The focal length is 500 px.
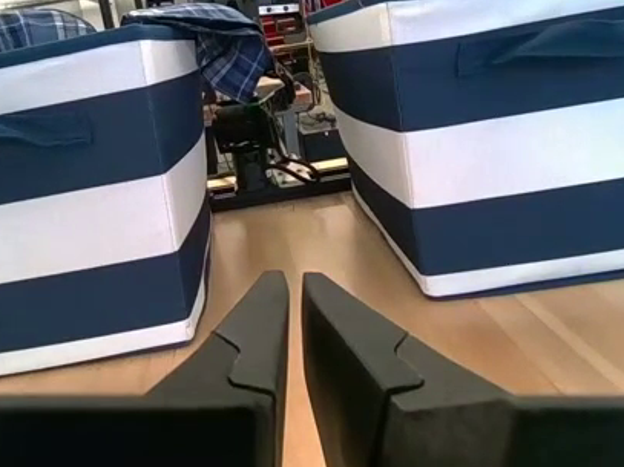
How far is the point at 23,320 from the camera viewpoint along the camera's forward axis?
0.399 metres

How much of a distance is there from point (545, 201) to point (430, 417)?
1.317 feet

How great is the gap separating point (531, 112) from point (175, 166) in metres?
0.269

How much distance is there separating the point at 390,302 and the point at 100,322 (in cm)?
25.7

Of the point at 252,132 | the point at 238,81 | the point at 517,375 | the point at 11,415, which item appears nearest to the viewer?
the point at 11,415

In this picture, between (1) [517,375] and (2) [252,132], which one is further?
(2) [252,132]

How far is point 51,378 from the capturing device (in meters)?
0.415

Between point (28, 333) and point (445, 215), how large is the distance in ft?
1.190

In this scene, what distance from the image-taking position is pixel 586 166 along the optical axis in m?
0.409

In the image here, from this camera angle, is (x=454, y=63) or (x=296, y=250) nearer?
(x=454, y=63)

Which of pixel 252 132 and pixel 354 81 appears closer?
pixel 354 81

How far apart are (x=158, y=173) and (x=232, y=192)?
0.424m

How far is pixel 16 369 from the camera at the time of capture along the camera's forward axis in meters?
0.419

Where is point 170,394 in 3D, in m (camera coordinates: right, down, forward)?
(-0.017, 0.019, 0.059)

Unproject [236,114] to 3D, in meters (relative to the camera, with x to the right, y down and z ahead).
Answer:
(-0.108, -0.171, 0.700)

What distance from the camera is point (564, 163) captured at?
40.5cm

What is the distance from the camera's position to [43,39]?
352 millimetres

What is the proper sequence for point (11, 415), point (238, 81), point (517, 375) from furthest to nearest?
1. point (238, 81)
2. point (517, 375)
3. point (11, 415)

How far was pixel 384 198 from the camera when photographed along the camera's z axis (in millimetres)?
481

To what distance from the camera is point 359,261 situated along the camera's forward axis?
549 mm

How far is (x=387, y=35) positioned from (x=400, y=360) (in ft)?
1.066

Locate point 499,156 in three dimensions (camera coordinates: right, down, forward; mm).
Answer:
(139, -59, 396)

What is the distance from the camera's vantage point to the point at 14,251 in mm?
369
